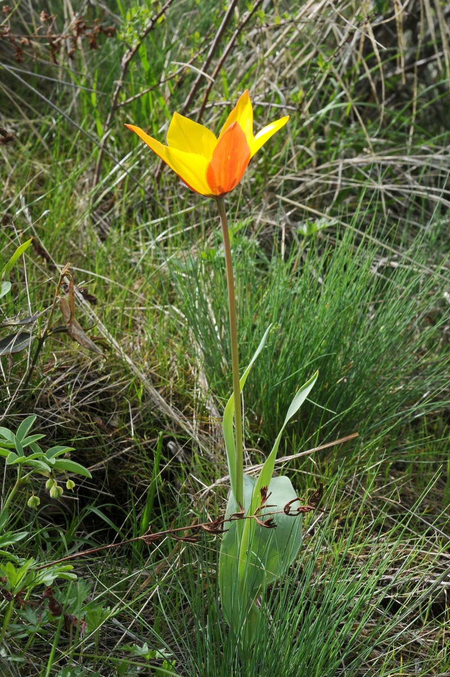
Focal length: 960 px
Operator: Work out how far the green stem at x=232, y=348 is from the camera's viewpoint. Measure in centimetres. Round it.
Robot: 54 centimetres
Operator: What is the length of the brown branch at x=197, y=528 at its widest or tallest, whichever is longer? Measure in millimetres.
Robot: 173 millimetres
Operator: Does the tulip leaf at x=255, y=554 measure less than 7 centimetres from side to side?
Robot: yep
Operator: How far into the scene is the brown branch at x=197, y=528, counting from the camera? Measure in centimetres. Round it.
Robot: 59 centimetres
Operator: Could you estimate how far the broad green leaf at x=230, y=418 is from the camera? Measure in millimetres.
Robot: 573 millimetres
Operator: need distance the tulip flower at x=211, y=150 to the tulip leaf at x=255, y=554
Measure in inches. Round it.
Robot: 9 inches
